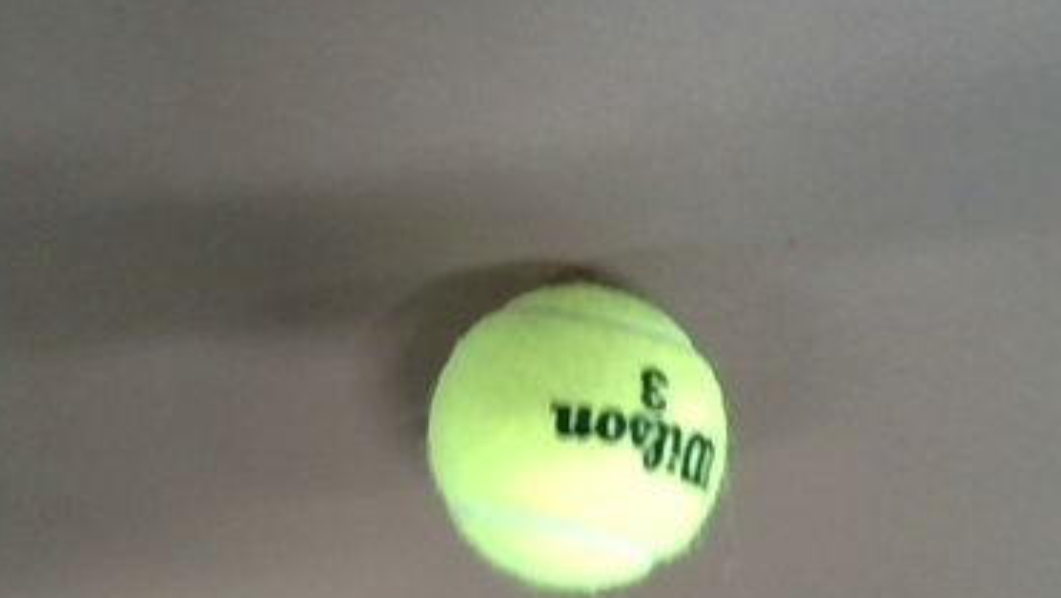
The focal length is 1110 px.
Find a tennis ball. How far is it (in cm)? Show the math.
Position in the image: (576, 416)
Endpoints: (576, 284), (576, 590)
Apparent span = 590 - 284 = 306 px
Actual span ≈ 6.8 cm
Depth = focal length · actual span / apparent span = 1110 · 6.8 / 306 = 24.7 cm
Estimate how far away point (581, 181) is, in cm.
26.1
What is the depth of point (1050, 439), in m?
0.31
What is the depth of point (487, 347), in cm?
24.2
